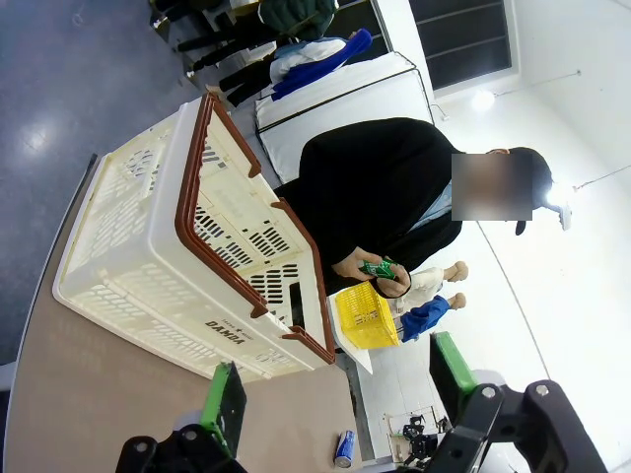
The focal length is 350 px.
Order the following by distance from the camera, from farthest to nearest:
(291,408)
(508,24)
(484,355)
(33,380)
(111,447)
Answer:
(508,24), (484,355), (291,408), (111,447), (33,380)

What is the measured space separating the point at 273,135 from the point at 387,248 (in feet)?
8.965

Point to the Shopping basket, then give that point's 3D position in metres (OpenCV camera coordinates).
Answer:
(128, 296), at (-0.202, 0.042, 0.332)

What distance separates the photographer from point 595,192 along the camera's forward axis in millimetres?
3175

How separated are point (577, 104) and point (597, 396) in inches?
130.13

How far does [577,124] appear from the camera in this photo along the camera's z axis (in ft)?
11.293

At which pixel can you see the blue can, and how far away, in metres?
(344, 449), 0.935 metres

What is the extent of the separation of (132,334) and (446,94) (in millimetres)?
5244

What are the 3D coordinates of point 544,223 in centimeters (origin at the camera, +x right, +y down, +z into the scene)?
(240.6, -35.1, 333.6)

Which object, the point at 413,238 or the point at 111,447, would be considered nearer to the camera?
the point at 111,447

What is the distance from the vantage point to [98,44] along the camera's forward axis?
1.234 m

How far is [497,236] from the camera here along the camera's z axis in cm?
352.8

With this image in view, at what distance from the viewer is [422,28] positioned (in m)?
3.797

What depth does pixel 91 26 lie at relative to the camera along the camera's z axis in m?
1.184

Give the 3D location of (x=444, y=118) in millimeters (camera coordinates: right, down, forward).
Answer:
(1665, -1877, 4446)

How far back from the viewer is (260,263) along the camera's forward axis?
726 millimetres

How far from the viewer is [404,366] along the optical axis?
3507mm

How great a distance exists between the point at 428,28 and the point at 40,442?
5.002m

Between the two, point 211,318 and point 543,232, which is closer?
point 211,318
